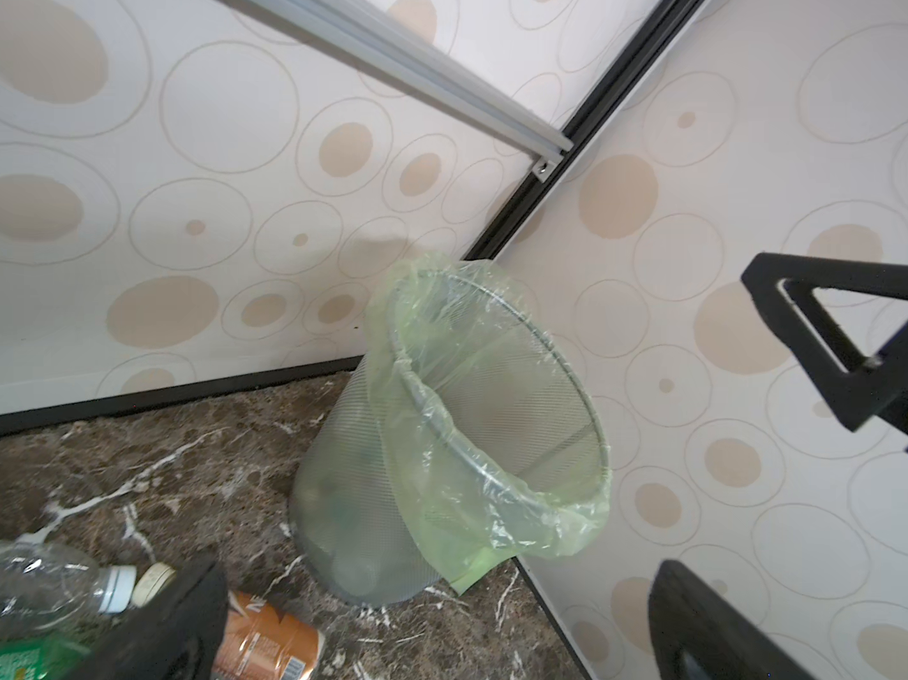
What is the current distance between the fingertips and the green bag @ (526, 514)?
From the end effector fingertips to the green bag @ (526, 514) it is 8.5 in.
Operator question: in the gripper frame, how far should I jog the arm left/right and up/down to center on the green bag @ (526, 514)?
Aligning the claw with the green bag @ (526, 514) in the end effector's frame takes 2.5 in right and 5.6 in down.
